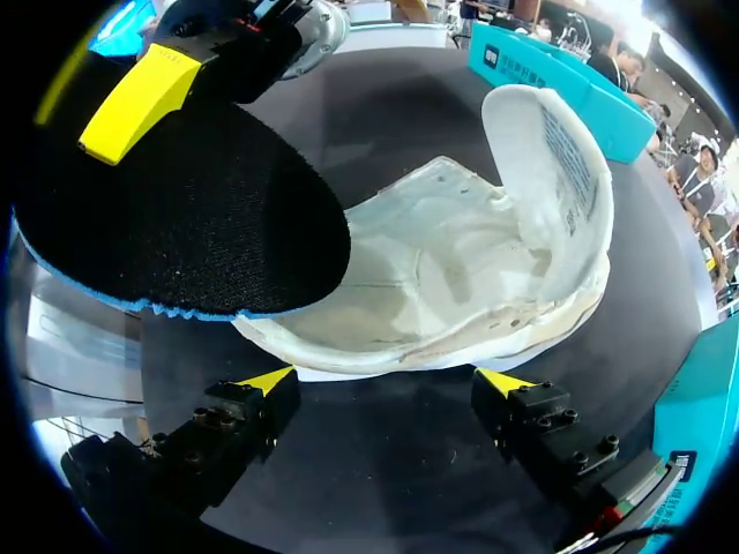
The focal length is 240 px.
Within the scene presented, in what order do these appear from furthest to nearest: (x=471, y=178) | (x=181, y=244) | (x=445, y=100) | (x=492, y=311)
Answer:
(x=445, y=100)
(x=471, y=178)
(x=492, y=311)
(x=181, y=244)

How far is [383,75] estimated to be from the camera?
368 mm

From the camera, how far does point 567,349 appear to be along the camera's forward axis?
0.175 metres

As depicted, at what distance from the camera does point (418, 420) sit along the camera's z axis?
0.164 metres

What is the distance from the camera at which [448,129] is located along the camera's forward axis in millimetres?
282

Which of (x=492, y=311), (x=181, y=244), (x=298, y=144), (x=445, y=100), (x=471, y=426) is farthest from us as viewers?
(x=445, y=100)

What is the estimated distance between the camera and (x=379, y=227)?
137 mm

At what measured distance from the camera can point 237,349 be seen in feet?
0.616

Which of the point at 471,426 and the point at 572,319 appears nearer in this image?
the point at 572,319

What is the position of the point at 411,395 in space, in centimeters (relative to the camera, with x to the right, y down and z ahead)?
(2.0, 8.5, 17.2)

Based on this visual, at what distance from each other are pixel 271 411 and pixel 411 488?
150 millimetres

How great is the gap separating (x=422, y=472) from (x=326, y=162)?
0.335m

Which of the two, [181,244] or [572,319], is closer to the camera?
[181,244]

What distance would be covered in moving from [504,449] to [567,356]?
0.541ft

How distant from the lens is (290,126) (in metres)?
0.305

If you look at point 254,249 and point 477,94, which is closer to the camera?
point 254,249

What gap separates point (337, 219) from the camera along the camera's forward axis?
101 mm

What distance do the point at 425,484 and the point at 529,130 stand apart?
22.9 centimetres

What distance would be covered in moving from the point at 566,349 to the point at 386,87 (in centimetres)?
48.9

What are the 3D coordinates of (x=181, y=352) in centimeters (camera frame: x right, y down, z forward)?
(-22.1, 7.5, 18.6)

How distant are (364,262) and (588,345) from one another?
22.9cm

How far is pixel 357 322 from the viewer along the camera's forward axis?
16.3 centimetres

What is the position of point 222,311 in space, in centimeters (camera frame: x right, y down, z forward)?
(-3.7, 0.6, 4.6)
